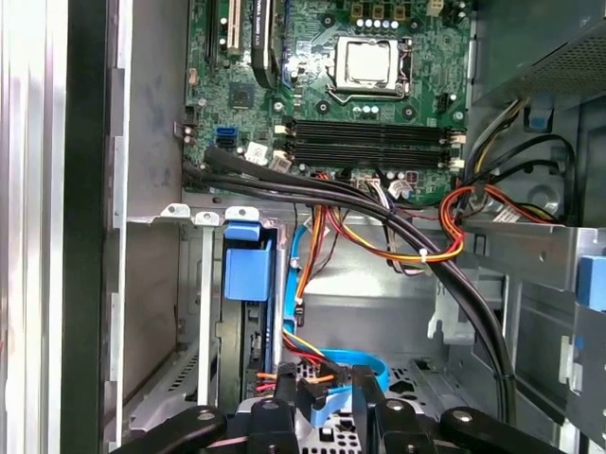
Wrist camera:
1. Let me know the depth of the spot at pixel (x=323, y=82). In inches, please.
12.9 inches.
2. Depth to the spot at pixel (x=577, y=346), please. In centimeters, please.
18.1 centimeters.
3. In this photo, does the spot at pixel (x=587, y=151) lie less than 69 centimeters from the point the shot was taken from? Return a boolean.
True
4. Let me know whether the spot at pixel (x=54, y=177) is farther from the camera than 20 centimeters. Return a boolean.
True
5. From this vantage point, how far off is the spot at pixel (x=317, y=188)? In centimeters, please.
26.7 centimeters.
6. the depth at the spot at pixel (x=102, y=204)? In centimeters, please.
17.5 centimeters.
